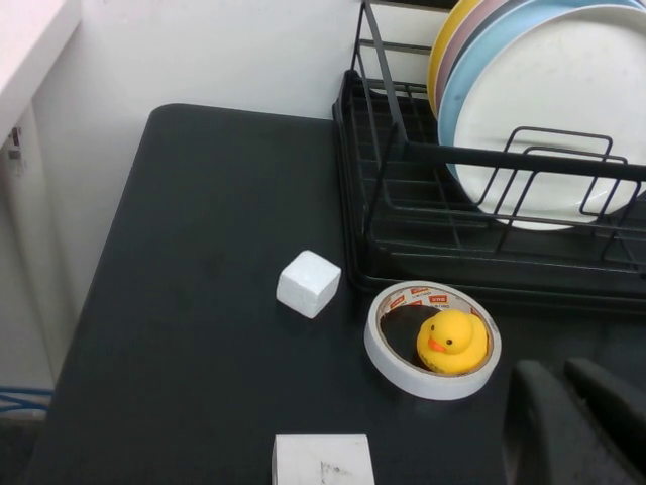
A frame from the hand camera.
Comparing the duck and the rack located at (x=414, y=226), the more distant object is the rack.
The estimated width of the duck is 4.9 cm.
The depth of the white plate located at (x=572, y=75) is 49.1 cm.
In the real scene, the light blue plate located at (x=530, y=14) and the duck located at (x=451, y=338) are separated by 25.0 cm, point to point.
